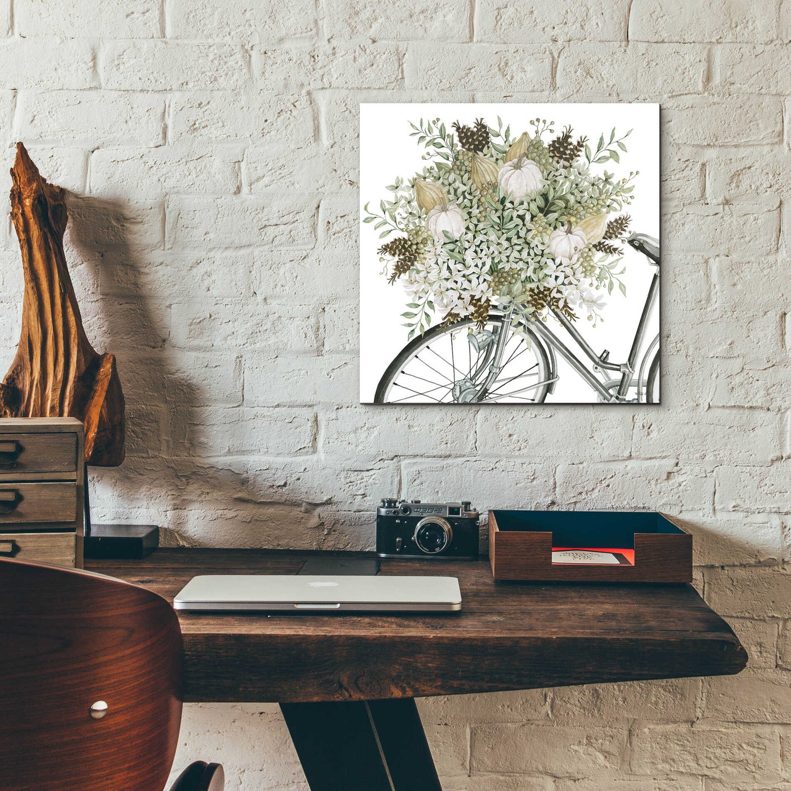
* **the vintage film camera seen at [426, 529] measured length:** 144 mm
* **approx. length of the silver laptop seen at [320, 593]:** 339 mm
* **the document in tray seen at [588, 557] z distance from camera:** 1122 mm
* **3D dist the black wooden block seen at [121, 541] to the vintage film camera seen at [426, 529]:** 435 mm
